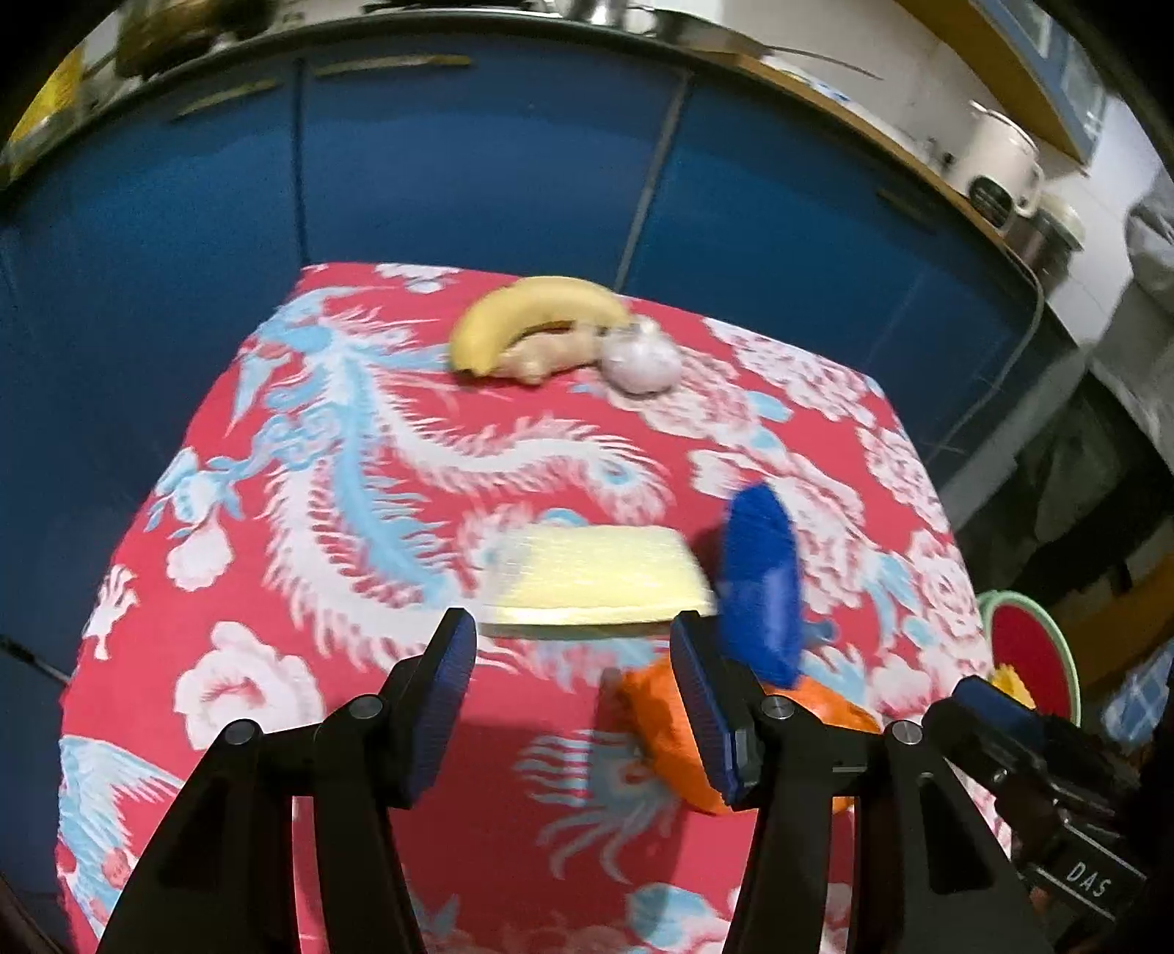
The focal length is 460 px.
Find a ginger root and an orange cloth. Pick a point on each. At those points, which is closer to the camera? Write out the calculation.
Ginger root: at (536, 356), depth ≈ 25.7 cm
Orange cloth: at (650, 690), depth ≈ 14.7 cm
Comparison: 14.7 < 25.7
Closer to the camera: orange cloth
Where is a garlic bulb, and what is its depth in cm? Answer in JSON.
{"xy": [637, 356], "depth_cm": 26.4}
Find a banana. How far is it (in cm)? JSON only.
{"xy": [536, 303], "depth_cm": 28.1}
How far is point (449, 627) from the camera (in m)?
0.109
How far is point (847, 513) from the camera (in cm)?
26.7
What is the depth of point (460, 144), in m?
0.333
